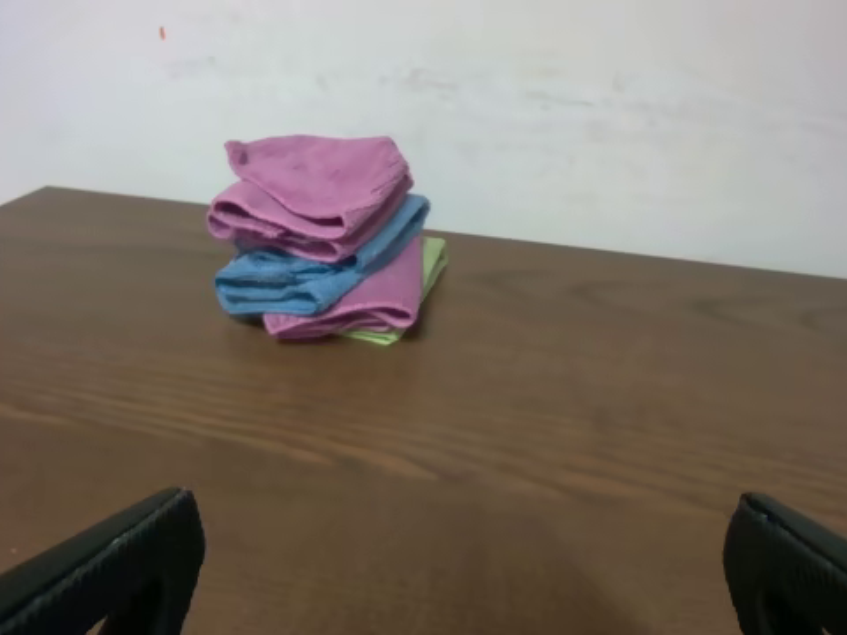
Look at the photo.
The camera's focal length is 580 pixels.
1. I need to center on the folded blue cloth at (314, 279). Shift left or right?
left
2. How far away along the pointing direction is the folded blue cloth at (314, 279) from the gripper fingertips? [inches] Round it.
12 in
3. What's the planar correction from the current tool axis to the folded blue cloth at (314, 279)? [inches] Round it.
left: 4 in / down: 3 in
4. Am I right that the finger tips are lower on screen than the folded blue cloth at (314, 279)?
yes
